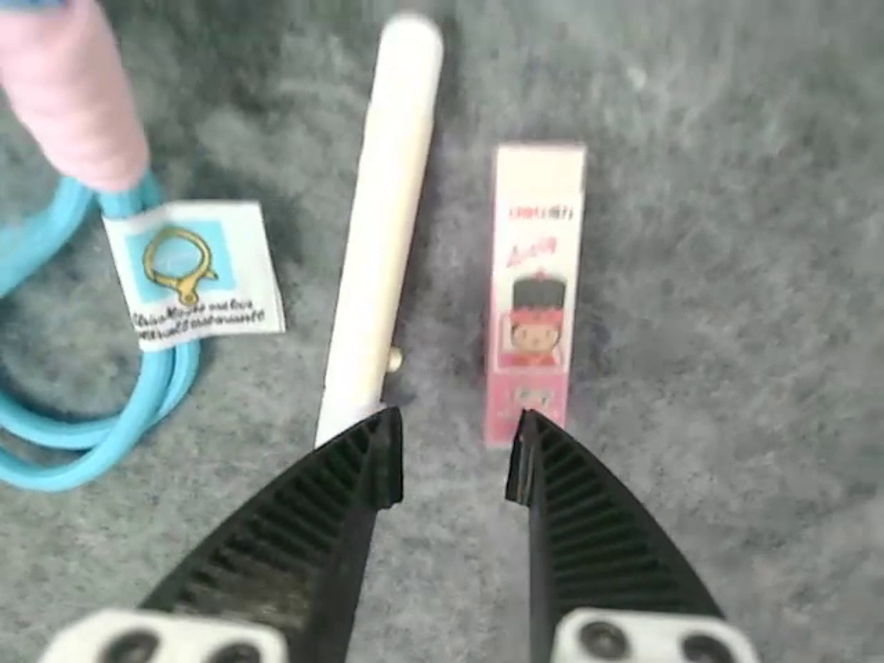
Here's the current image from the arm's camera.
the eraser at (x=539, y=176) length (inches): 2.0
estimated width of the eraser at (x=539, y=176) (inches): 0.6
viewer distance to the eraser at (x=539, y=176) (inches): 4.3
